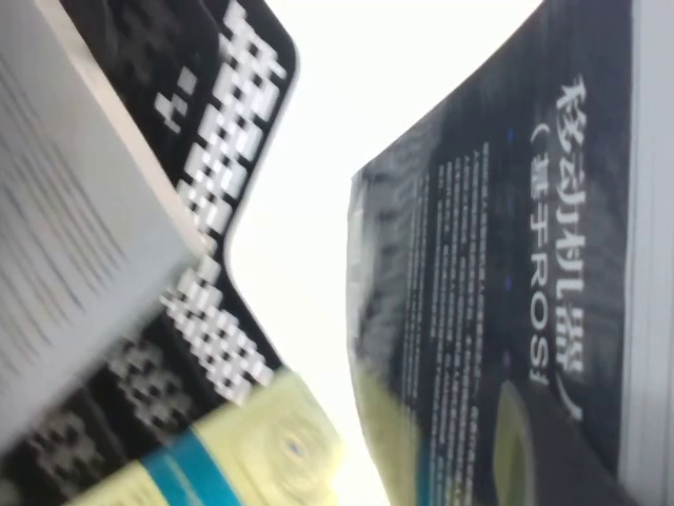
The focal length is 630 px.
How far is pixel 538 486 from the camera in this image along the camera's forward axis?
77 millimetres

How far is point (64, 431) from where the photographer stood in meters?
0.450

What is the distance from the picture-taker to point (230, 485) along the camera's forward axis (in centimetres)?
41.0

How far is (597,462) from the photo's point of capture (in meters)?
0.082

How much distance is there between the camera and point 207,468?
411 millimetres

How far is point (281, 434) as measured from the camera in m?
0.459

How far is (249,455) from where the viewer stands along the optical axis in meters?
0.432

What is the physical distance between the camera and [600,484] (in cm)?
7.7
